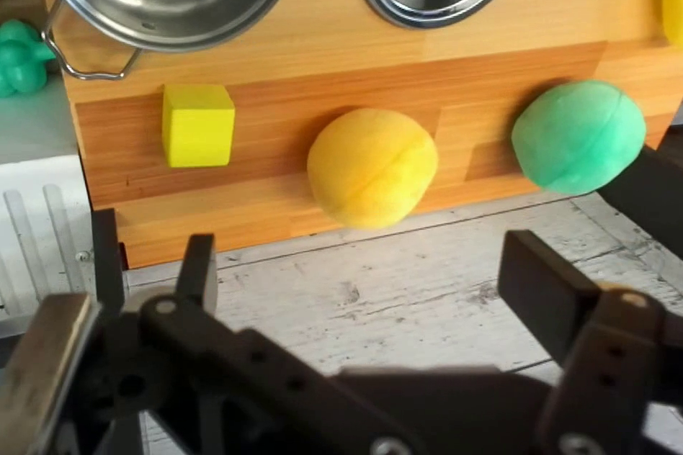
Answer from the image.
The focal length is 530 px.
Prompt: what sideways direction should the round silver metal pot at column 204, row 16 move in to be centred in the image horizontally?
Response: Right.

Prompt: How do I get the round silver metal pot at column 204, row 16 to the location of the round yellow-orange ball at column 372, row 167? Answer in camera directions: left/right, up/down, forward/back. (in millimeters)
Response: Right 74 mm, down 61 mm, forward 24 mm.

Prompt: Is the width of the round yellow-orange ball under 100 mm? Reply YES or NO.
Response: YES.

